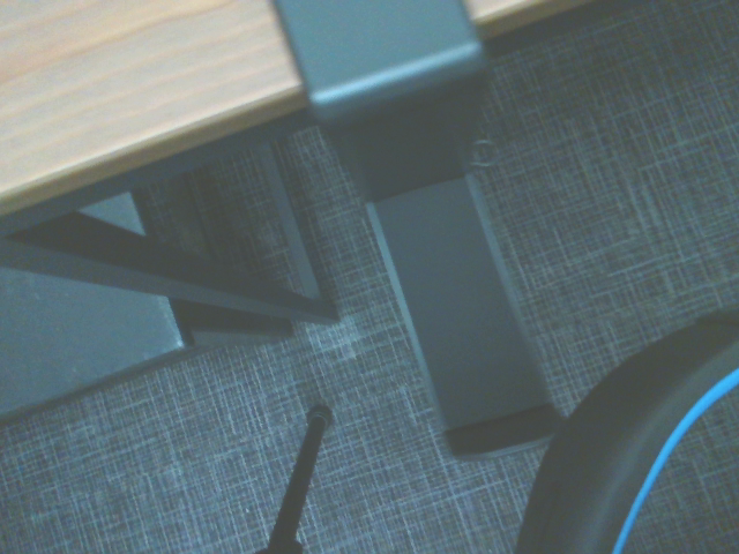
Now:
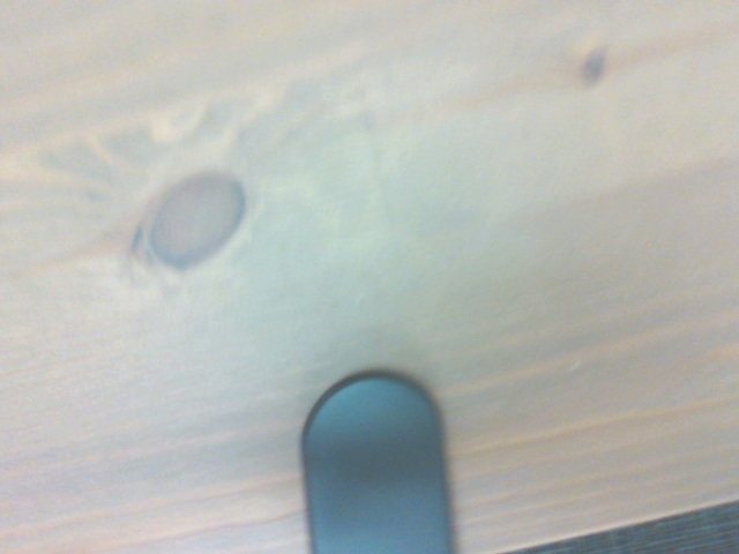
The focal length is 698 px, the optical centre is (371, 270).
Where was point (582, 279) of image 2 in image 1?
out of view
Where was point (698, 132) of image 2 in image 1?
out of view
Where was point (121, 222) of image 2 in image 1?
out of view
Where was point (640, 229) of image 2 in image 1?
out of view
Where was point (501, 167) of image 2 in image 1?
out of view
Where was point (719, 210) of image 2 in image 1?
out of view
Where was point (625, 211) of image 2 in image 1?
out of view
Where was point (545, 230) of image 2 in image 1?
out of view
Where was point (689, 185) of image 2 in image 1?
out of view
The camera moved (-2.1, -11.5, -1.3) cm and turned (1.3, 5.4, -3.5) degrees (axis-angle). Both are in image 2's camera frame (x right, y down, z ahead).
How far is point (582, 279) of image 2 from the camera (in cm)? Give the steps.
Same point in image 1: out of view, so can't triangulate
Estimated depth ≈ 18.2 cm
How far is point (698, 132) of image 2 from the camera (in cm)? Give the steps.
Same point in image 1: out of view, so can't triangulate
Estimated depth ≈ 18.2 cm
